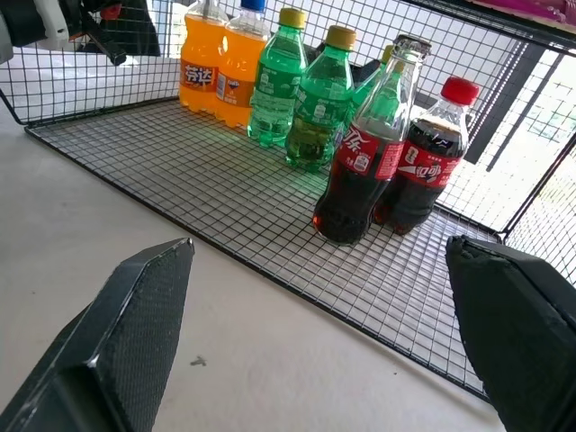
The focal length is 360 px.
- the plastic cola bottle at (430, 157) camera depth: 13in
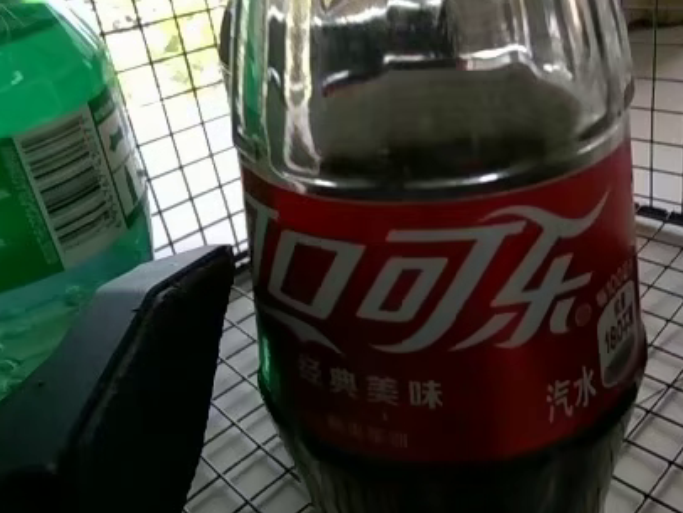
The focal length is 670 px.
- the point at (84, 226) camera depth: 5in
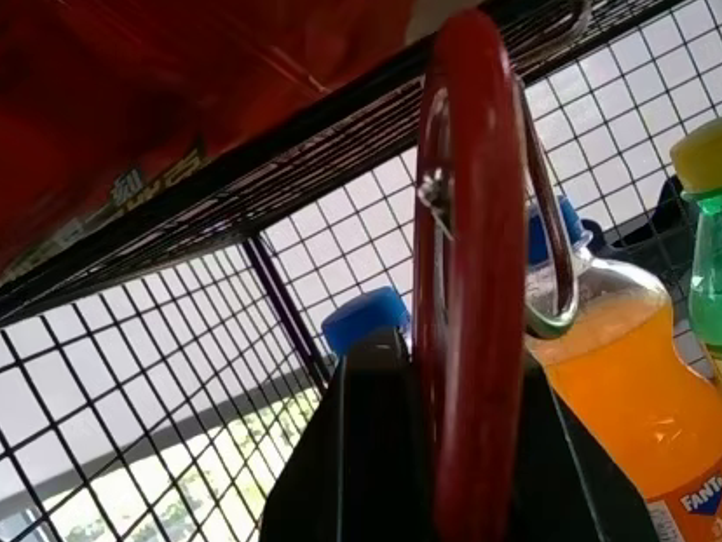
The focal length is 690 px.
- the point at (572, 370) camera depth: 9in
